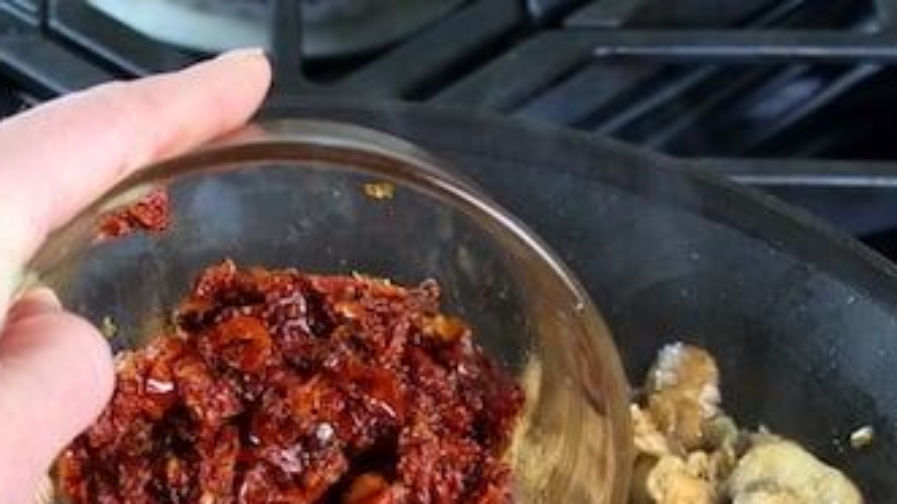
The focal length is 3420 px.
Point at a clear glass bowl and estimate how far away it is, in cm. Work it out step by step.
Location: (378, 239)
Edge pixels: (52, 239), (627, 451)
Size in the image = sqrt((627 - 52)^2 + (451 - 239)^2) = 613 px
Actual size ≈ 10.0 cm
Distance = focal length * actual size / size in the image = 3420 * 10.0 / 613 = 55.8 cm
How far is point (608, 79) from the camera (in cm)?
67.1
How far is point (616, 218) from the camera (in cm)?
59.3
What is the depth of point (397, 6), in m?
0.713
